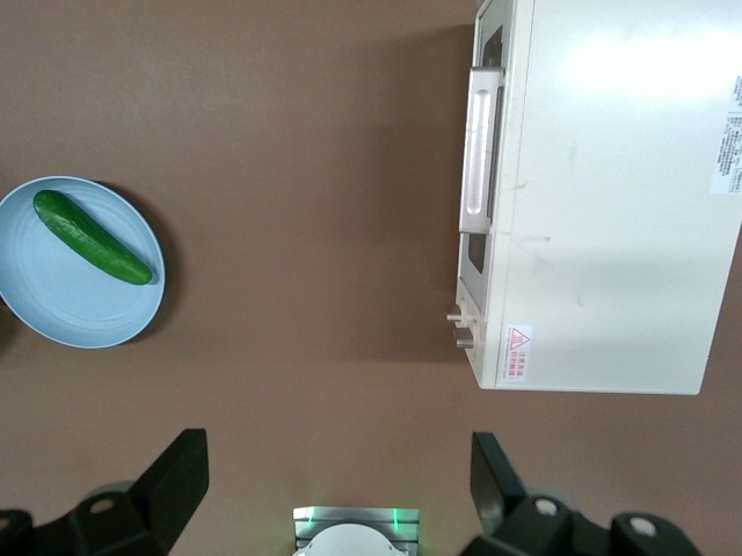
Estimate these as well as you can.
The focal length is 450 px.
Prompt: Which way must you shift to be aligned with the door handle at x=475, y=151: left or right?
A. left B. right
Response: B

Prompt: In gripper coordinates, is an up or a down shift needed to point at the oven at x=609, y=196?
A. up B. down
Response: A

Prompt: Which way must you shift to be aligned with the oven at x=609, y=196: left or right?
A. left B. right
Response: B

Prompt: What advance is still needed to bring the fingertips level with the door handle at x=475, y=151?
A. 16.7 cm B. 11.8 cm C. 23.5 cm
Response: C

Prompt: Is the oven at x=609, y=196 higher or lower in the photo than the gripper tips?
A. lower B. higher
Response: B

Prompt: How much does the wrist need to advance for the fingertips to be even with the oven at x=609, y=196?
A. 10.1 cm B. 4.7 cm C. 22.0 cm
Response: C

